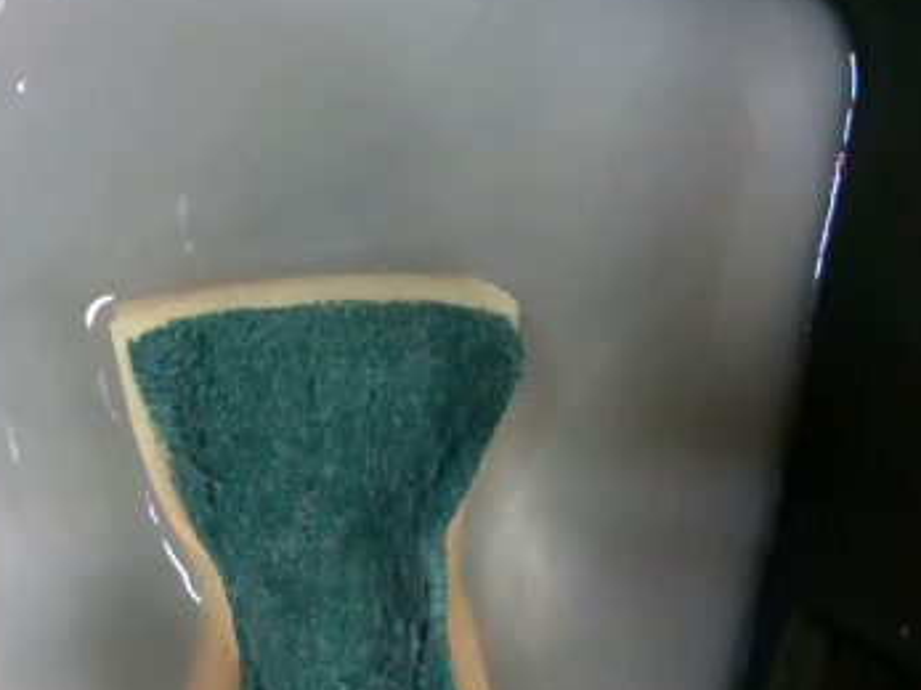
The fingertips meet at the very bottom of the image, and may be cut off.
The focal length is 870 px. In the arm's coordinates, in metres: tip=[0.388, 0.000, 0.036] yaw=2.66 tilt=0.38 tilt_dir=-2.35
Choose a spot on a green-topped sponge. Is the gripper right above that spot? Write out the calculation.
Green-topped sponge: at (333, 540)
Where the gripper would land: (322, 598)
Offset right in the picture ~ 0.002 m
Offset up in the picture ~ 0.008 m
Picture right, in the arm's axes = (cos(yaw), sin(yaw)) = (cos(2.66), sin(2.66)) = (-0.886, 0.463)
Picture up, in the arm's axes = (-sin(yaw), cos(yaw)) = (-0.463, -0.886)
Move = offset right * picture right + offset up * picture up = 0.002 * (-0.886, 0.463) + 0.008 * (-0.463, -0.886) = (-0.005, -0.006) m
Target = tip + move = (0.388, 0.000) + (-0.005, -0.006) = (0.383, -0.006) m
Distance to move = sqrt((-0.005)**2 + (-0.006)**2) = 0.008 m
Lined up (within 0.02 m)? 0.008 < 0.02, so yes
